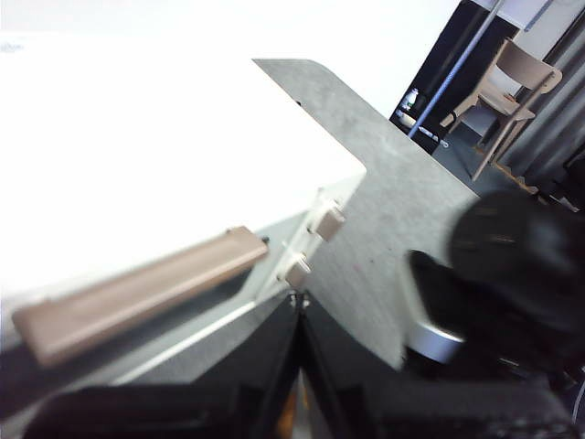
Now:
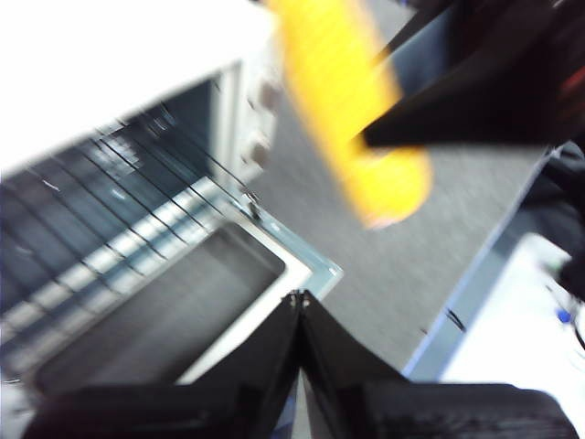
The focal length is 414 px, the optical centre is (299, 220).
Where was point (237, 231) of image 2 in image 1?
hidden
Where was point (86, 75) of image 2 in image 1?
[164, 176]
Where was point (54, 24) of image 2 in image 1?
[135, 110]
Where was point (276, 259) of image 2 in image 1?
hidden
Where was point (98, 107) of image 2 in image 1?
[174, 217]
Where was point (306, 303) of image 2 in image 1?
on the gripper
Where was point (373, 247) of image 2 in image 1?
hidden
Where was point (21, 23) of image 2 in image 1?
[99, 100]
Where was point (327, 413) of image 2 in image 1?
on the gripper
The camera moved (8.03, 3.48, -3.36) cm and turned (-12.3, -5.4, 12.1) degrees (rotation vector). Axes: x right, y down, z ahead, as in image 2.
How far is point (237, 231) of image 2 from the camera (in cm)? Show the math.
In image 1: hidden, so can't triangulate
Estimated depth ≈ 48.8 cm
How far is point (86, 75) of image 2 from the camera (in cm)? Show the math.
In image 1: (164, 176)
Lens distortion: small
With the camera's turn undone = (164, 176) rotated by (12.3, 5.4, -12.1) degrees = (186, 112)
Shift in x = 186 − 86 = 100 px
Pixels from centre = 186 − 299 = -113 px
Depth = (focal length × move right − pixels from centre × move ahead) ÷ shift = (414 × 8.03 − (-113) × (-3.36)) ÷ 100 = (3324.42 − 379.68) ÷ 100 = 2944.74 ÷ 100 = 29.4 cm
